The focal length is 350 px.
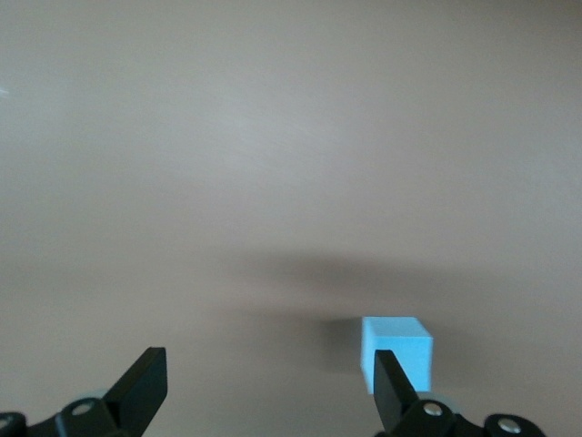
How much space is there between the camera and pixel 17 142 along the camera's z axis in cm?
39.2

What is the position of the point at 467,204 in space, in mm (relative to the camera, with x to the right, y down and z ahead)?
(189, -20, 381)

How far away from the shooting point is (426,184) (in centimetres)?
38.1

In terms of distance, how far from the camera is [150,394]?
13.4 centimetres

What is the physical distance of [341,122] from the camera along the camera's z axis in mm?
378

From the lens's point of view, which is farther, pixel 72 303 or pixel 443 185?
pixel 72 303

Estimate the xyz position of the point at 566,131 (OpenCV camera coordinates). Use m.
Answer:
(0.287, -0.096, 0.368)

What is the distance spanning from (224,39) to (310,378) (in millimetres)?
390

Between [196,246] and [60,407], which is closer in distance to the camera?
[196,246]

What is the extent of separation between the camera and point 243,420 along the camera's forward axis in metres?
0.420

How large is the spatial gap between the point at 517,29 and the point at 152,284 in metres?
0.480

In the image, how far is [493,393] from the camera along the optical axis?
1.319ft

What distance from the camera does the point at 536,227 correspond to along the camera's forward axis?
38.1cm

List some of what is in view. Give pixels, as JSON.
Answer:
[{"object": "blue block", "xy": [398, 347]}]

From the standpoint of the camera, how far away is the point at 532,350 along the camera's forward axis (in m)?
0.395

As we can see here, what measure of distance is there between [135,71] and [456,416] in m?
0.416

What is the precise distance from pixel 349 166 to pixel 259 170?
0.322 ft

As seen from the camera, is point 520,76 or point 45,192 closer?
point 520,76
